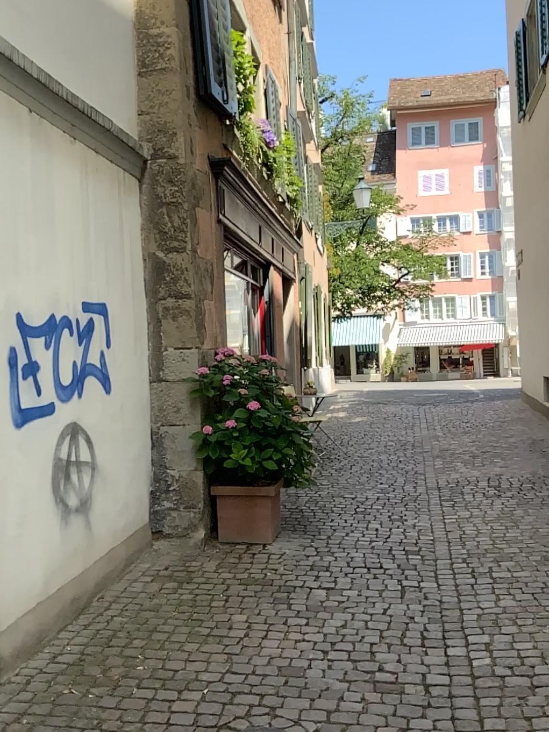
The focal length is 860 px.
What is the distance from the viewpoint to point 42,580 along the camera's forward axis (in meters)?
4.11

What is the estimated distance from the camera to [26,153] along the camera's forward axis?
4087 millimetres

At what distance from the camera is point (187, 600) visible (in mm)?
4718

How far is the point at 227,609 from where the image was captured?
15.1 feet

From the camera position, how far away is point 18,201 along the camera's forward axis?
13.0ft

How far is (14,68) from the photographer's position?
3966 mm

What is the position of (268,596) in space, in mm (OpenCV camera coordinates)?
(-35, 1275, 4786)

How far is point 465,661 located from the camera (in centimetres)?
386

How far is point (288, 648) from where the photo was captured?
403 centimetres

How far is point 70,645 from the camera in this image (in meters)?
4.08

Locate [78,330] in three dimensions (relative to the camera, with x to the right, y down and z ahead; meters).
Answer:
(-1.07, -0.19, 4.66)
